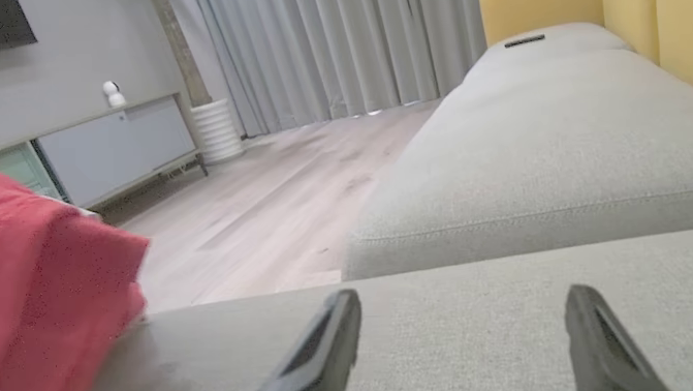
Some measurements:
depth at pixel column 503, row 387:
9.0 inches.
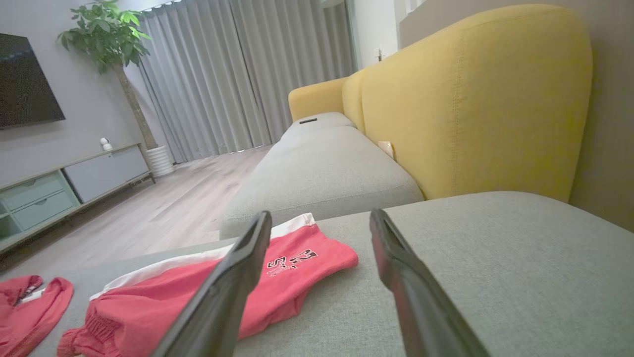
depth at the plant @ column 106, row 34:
97.6 inches.
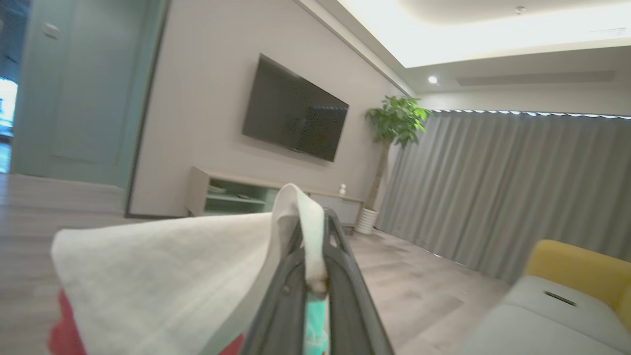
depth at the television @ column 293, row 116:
97.5 inches.
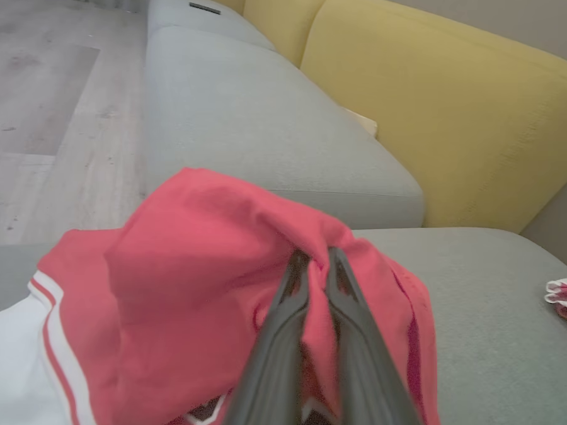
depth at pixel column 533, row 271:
17.8 inches.
